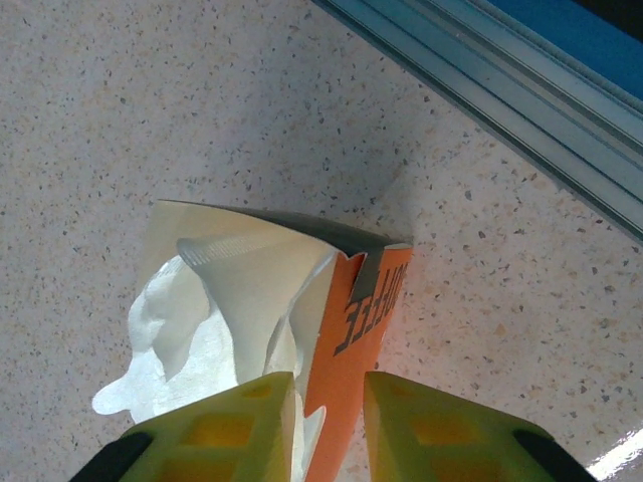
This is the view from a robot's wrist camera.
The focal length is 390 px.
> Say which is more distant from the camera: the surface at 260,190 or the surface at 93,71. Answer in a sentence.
Of the pair the surface at 260,190 and the surface at 93,71, the one farther out is the surface at 93,71.
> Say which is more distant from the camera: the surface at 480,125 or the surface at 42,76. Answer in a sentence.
Of the pair the surface at 480,125 and the surface at 42,76, the one farther out is the surface at 42,76.
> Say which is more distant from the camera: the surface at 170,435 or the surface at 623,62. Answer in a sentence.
Of the pair the surface at 170,435 and the surface at 623,62, the one farther out is the surface at 623,62.
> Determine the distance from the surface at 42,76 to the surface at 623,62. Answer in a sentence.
Going straight from the surface at 42,76 to the surface at 623,62 covers 34.2 centimeters.
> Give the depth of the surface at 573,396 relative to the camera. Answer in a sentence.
Seen from the camera, the surface at 573,396 lies at a depth of 16.4 centimeters.
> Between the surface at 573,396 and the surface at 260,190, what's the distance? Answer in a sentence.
Going straight from the surface at 573,396 to the surface at 260,190 covers 17.5 centimeters.
